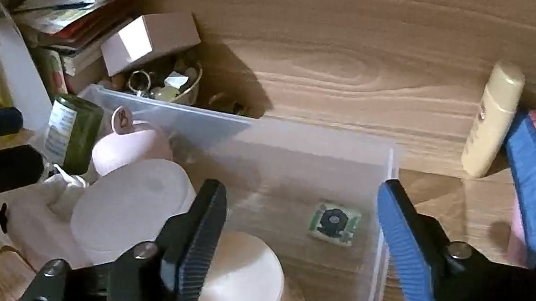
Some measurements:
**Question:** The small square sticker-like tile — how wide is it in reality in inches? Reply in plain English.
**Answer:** The small square sticker-like tile measures 1.3 inches across.

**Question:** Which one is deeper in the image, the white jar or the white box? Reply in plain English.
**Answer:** Of the two, the white box and the white jar, the farther is the white box.

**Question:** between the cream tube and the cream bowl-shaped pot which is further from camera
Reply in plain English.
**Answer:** Between the cream tube and the cream bowl-shaped pot, the one lying at greater depth is the cream tube.

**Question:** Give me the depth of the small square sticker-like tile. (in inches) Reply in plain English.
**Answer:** The distance from the camera to the small square sticker-like tile is 8.6 inches.

